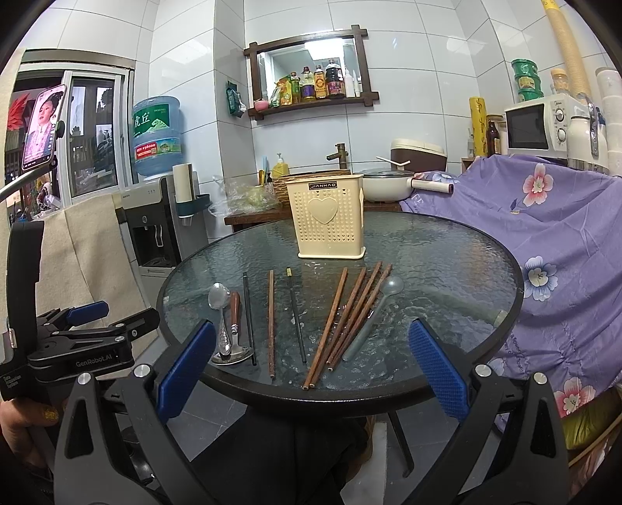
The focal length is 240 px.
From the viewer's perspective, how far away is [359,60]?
3.445ft

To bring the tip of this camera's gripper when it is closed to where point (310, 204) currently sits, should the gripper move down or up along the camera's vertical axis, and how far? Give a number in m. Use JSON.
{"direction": "up", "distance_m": 0.122}

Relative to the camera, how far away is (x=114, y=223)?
88.3 cm

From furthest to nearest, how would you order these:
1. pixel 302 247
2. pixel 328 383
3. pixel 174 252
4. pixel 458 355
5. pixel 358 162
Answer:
1. pixel 358 162
2. pixel 174 252
3. pixel 302 247
4. pixel 328 383
5. pixel 458 355

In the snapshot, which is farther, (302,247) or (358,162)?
(358,162)

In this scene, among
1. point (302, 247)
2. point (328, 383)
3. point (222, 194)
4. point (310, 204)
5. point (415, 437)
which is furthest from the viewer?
point (222, 194)

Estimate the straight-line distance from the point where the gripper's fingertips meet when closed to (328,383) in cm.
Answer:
10.7

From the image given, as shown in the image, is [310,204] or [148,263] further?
[148,263]

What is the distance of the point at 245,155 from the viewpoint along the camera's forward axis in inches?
50.86

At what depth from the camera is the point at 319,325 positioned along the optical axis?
11.03 inches

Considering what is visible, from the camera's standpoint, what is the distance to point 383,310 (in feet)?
0.946

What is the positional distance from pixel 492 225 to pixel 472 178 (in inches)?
18.46

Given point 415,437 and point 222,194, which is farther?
point 222,194

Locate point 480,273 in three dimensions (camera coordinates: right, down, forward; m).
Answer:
(0.290, 0.039, 0.334)

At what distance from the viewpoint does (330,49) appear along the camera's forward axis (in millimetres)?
1075

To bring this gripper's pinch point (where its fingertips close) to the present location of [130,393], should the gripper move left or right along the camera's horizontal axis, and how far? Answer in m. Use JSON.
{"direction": "left", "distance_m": 0.060}

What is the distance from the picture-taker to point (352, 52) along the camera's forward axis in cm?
106.2

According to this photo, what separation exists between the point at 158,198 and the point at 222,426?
0.992m

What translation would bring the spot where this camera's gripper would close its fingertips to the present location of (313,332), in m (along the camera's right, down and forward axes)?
(0.001, 0.059, 0.139)

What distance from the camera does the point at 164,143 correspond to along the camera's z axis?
0.867 meters

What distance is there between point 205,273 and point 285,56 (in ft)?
4.726

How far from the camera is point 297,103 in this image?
1.160 meters

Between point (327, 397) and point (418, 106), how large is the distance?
1.487 m

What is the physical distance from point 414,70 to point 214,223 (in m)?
1.473

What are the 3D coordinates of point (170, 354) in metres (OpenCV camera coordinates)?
(-0.054, 0.040, 0.074)

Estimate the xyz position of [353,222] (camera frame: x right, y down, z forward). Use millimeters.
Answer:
(79, -51, 431)

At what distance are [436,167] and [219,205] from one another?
107.8 centimetres
